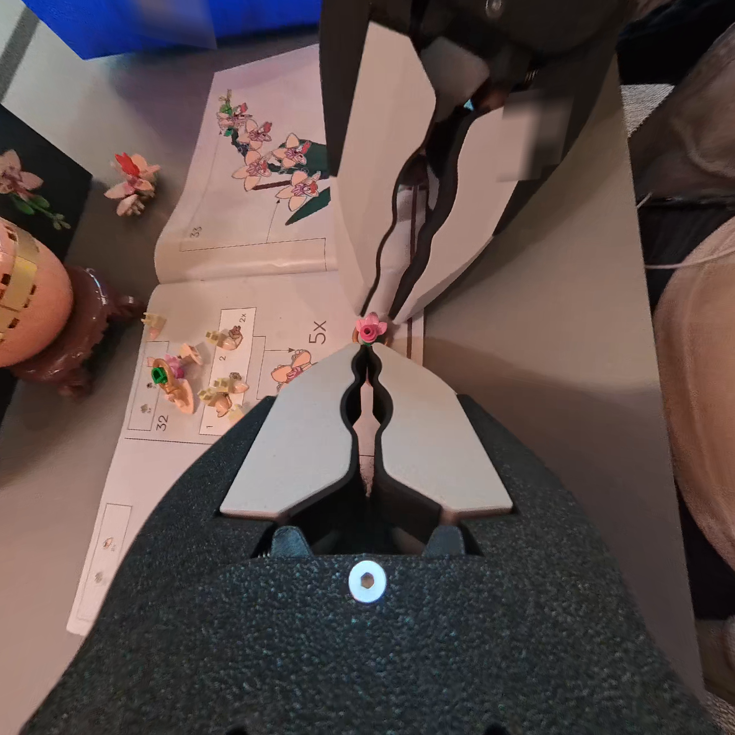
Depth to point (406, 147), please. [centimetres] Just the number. 10
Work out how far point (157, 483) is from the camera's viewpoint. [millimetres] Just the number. 169
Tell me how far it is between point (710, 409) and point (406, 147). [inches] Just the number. 8
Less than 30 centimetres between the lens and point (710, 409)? Yep
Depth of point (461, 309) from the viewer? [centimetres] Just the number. 15
